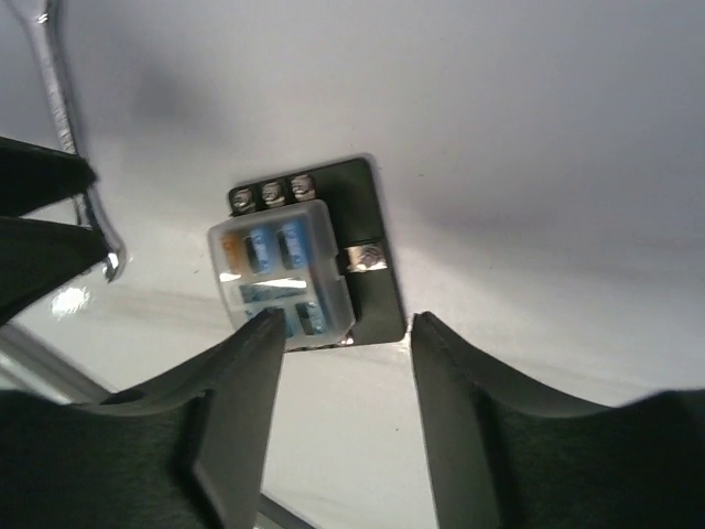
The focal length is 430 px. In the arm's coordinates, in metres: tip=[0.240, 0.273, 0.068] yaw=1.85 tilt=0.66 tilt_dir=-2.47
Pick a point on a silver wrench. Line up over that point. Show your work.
Silver wrench: at (64, 120)
Spot straight below the gripper: (374, 278)
Error right in the picture ≈ -0.164 m
Error up in the picture ≈ 0.072 m
Picture right, in the arm's axes = (cos(yaw), sin(yaw)) = (cos(1.85), sin(1.85)) = (-0.276, 0.961)
Picture up, in the arm's axes = (-sin(yaw), cos(yaw)) = (-0.961, -0.276)
Move = error right × picture right + error up × picture up = -0.164 × (-0.276, 0.961) + 0.072 × (-0.961, -0.276) = (-0.024, -0.177) m
Target = tip + move = (0.240, 0.273) + (-0.024, -0.177) = (0.216, 0.096) m
Distance to move = √((-0.024)² + (-0.177)²) = 0.179 m
Already lined up (within 0.02 m)? 0.179 ≥ 0.02, so no
